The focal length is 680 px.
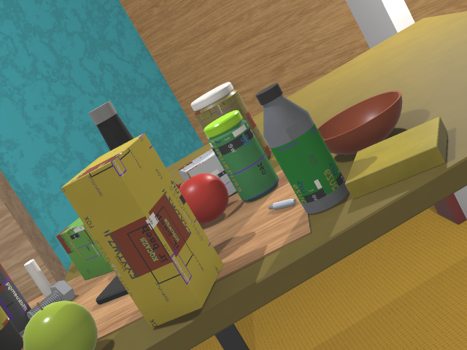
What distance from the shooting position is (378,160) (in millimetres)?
791

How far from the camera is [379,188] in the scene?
0.77m

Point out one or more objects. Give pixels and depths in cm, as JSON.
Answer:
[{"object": "bowl", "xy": [366, 130], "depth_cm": 89.4}, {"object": "box", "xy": [398, 158], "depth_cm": 76.1}]

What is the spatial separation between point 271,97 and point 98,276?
46.1 cm

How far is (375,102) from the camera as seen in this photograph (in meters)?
1.00

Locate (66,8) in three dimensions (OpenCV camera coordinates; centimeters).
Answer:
(-107.9, -107.9, 441.5)

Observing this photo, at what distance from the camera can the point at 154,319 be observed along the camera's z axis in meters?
0.74

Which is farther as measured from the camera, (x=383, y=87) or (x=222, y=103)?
(x=383, y=87)

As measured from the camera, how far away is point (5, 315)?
0.94 metres

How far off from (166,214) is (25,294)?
246.9cm

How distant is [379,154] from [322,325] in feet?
6.12

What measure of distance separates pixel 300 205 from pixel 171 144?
396.7cm

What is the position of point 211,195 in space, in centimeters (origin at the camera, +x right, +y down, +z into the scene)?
(-3.1, 3.0, 97.9)

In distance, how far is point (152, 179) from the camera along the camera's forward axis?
743 millimetres

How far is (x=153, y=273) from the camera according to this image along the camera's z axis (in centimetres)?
71.7

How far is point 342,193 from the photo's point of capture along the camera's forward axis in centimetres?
79.9

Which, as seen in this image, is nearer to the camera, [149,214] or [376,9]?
[149,214]

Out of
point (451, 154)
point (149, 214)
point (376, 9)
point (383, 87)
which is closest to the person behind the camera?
point (149, 214)
